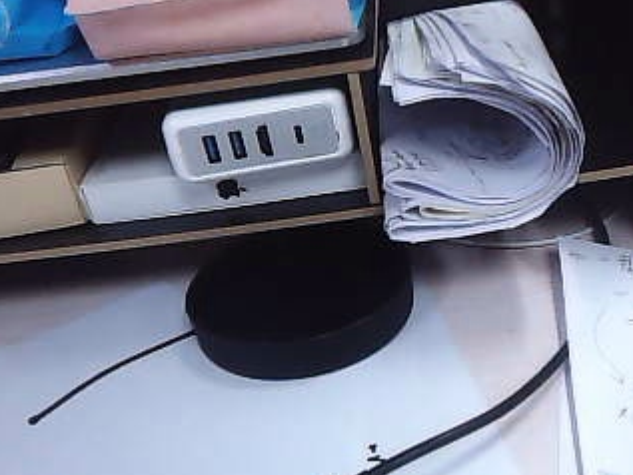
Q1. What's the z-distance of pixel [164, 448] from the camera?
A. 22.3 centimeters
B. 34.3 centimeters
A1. B

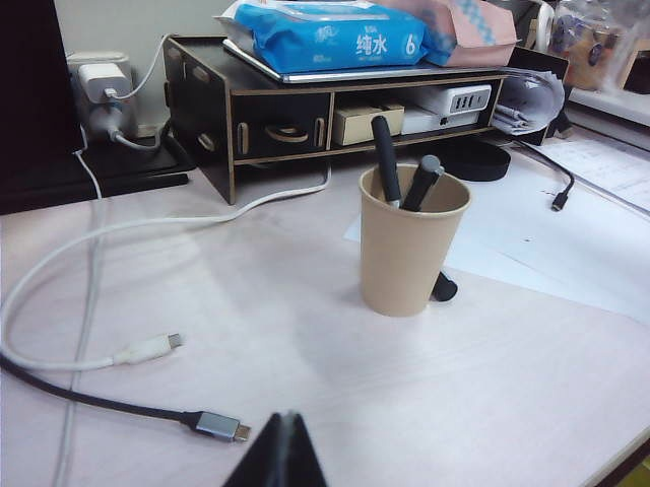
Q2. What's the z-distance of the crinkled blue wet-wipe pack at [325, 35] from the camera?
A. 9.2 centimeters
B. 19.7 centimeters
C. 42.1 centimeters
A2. C

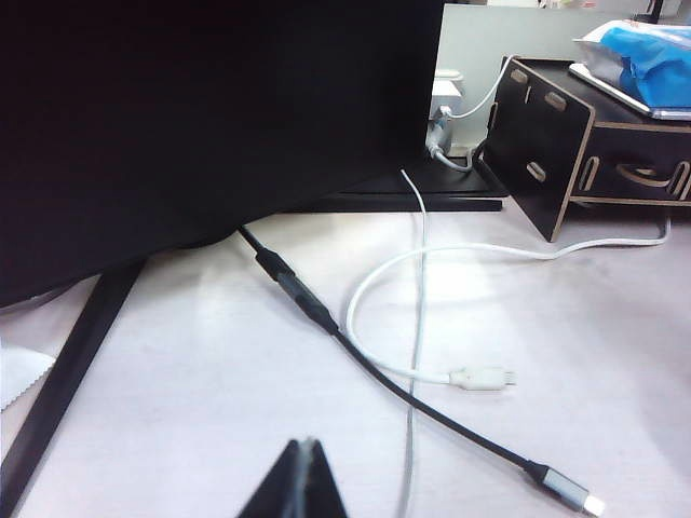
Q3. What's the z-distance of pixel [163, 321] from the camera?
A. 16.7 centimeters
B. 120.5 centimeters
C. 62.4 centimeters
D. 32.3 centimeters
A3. D

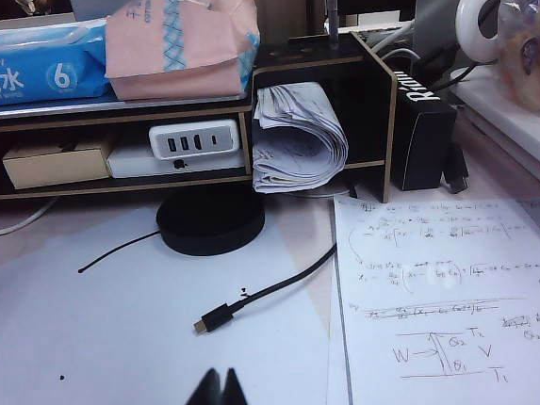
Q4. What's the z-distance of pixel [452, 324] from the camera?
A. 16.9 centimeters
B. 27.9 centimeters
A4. B

